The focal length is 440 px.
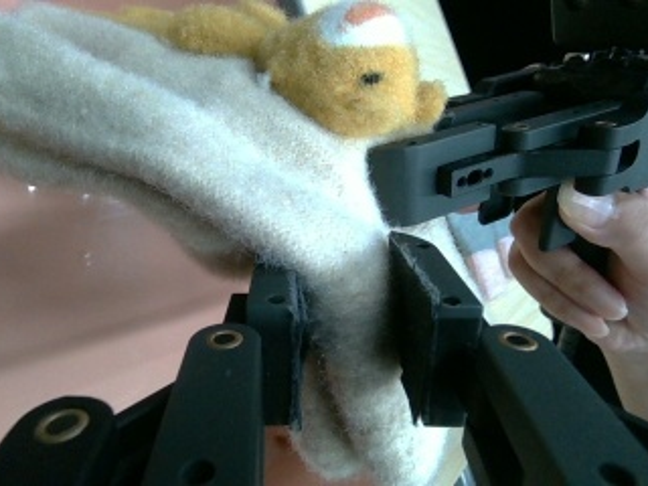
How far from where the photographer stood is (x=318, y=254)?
0.103 metres

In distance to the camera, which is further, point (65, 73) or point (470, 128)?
point (470, 128)

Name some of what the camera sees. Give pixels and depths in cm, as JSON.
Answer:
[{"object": "cream woolly glove", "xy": [181, 160], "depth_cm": 10.3}]

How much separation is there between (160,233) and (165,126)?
13.1 centimetres

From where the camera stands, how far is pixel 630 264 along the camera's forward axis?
17.6 centimetres

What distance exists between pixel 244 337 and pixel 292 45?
8.0 centimetres

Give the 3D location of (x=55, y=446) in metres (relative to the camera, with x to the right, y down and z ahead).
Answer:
(-0.031, 0.023, 0.049)

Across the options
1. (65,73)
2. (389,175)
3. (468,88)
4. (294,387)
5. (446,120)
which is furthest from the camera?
(468,88)

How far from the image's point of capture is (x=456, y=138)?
0.423 ft

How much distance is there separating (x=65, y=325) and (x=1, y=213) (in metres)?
0.052

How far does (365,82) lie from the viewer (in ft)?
0.370

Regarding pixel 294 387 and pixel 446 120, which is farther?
pixel 446 120

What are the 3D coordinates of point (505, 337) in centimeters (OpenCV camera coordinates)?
(2.9, 1.5, 7.2)

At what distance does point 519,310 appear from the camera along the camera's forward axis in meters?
0.575

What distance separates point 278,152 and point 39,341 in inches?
5.29

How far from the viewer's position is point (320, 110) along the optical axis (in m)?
0.116

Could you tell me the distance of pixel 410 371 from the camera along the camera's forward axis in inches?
3.42

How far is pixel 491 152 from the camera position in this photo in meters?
0.137
